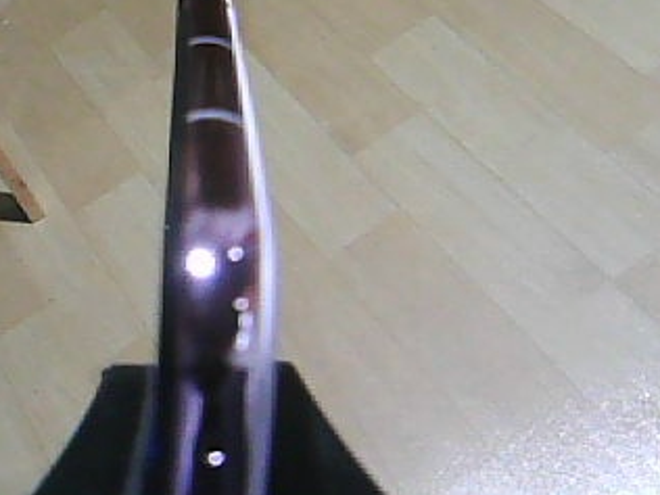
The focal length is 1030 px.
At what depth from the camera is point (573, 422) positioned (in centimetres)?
121.1

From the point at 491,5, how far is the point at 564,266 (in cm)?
46.5

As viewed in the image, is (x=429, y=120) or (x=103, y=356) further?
(x=429, y=120)

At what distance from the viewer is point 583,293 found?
4.246 feet

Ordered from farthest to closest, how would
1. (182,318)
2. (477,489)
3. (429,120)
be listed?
(429,120), (477,489), (182,318)

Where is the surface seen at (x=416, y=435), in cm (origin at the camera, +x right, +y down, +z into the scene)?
(9.7, 21.6, 122.9)

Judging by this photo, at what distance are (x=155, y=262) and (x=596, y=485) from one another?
601mm

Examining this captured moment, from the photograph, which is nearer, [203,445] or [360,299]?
[203,445]

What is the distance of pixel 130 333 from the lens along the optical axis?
1376 millimetres

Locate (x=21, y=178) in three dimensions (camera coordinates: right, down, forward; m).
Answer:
(-0.440, -0.097, 1.443)

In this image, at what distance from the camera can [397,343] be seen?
51.07 inches

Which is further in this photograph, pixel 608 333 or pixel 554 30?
pixel 554 30

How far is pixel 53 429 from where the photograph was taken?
1309 mm

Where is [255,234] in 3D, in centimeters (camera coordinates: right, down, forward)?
(-0.8, -0.1, 10.9)

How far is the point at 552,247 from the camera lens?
1.334 meters

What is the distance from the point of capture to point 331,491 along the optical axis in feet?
0.289

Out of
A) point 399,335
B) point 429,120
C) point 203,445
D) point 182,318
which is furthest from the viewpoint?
point 429,120

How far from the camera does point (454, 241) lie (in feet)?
4.473

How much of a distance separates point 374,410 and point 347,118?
45.8 centimetres

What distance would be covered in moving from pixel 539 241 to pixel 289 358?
34.6cm

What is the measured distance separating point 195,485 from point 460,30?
5.016ft

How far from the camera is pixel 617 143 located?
1.404 metres

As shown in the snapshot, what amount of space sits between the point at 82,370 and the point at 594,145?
73.5cm
